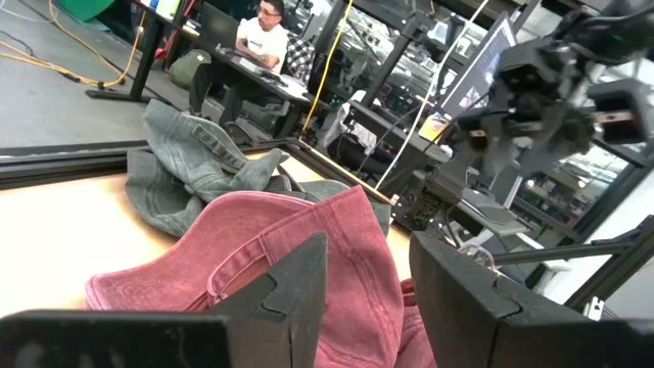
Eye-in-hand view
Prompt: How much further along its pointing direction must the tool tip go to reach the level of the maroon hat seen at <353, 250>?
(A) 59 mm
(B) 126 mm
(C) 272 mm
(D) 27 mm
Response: B

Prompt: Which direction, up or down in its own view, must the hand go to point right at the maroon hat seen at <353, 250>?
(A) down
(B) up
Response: A

